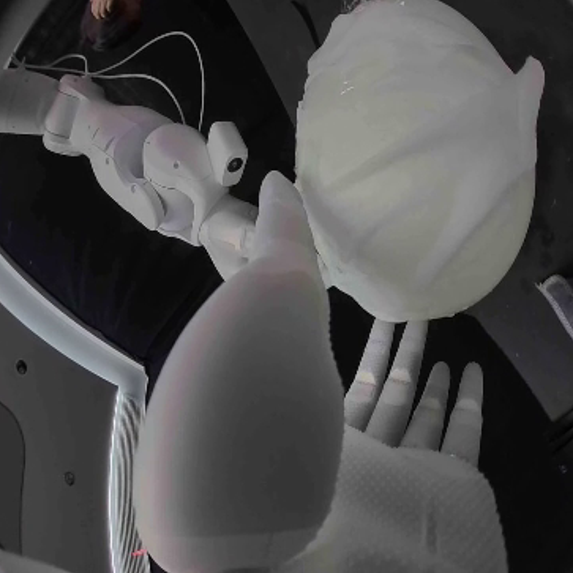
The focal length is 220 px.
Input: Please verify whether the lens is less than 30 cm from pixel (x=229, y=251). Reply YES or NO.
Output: YES
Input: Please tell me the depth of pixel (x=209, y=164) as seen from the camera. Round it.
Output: 21 cm
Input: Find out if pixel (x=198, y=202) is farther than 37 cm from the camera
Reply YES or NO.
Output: NO
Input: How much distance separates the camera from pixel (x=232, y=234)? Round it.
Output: 21 cm
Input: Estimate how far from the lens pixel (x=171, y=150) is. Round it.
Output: 18 cm
